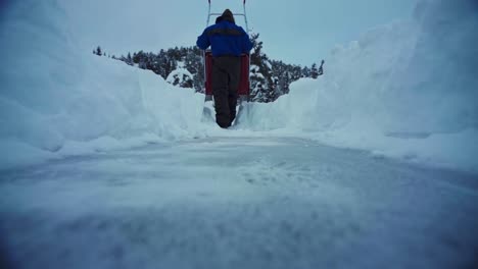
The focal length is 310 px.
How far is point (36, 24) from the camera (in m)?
1.972
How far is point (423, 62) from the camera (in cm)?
204.9
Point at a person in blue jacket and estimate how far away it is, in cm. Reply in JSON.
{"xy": [225, 63], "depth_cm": 448.3}
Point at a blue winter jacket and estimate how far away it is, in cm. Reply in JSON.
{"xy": [225, 40], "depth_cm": 438.0}
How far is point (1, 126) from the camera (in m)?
1.625
